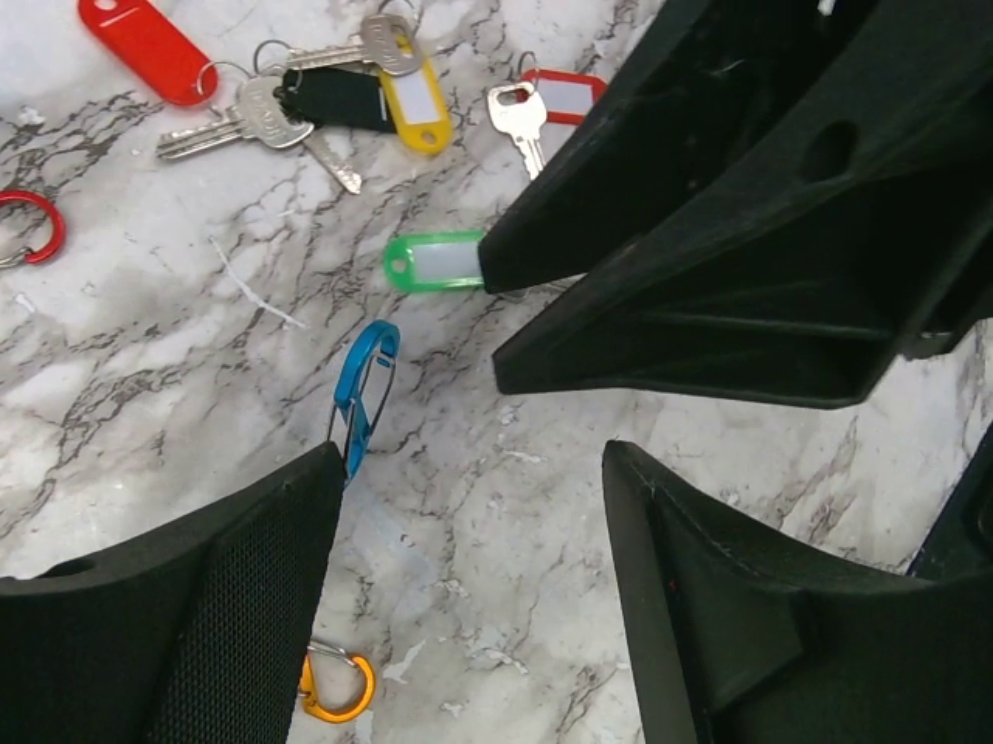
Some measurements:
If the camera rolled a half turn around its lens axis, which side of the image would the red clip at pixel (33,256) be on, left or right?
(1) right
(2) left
(1) right
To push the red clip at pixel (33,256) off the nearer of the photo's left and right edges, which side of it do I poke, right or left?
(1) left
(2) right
(2) right
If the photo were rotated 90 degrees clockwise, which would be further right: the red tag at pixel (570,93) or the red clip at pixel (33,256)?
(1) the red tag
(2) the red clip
(1) the red tag
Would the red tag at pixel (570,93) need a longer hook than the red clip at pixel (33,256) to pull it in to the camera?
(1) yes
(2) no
(1) yes
